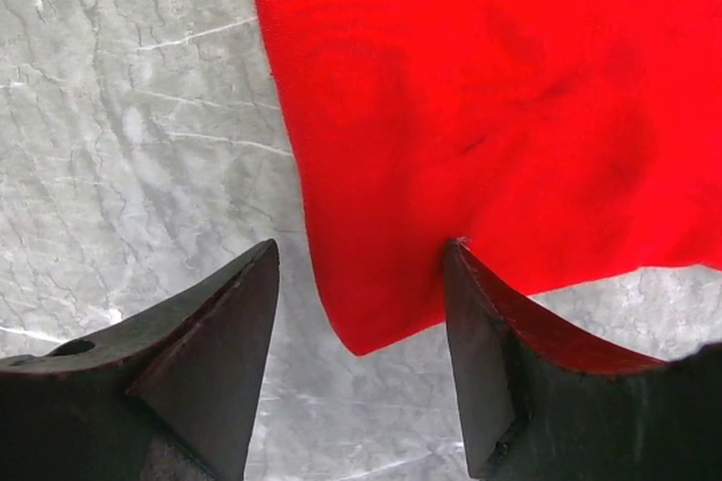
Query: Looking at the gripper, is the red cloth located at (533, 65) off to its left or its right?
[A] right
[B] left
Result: [A]
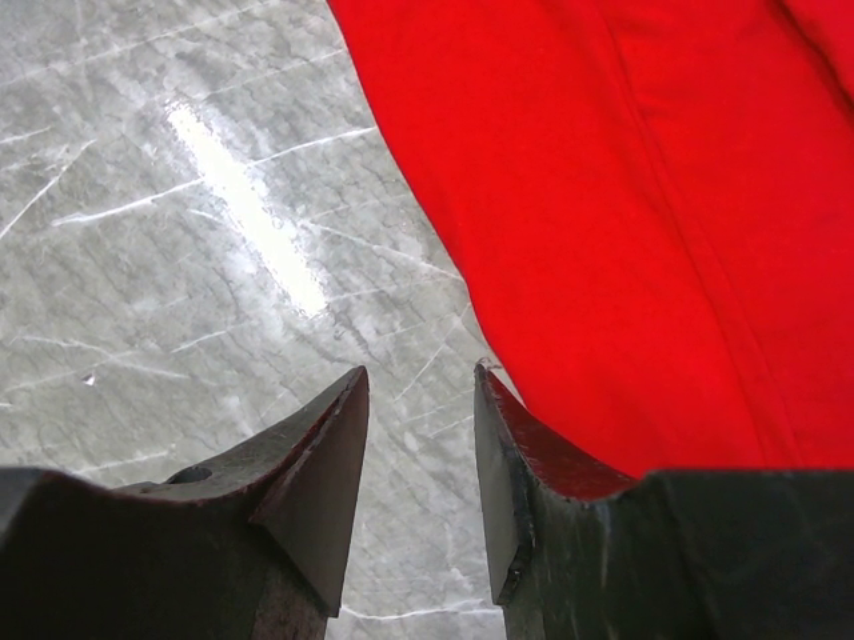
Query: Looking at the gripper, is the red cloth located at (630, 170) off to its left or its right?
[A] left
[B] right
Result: [B]
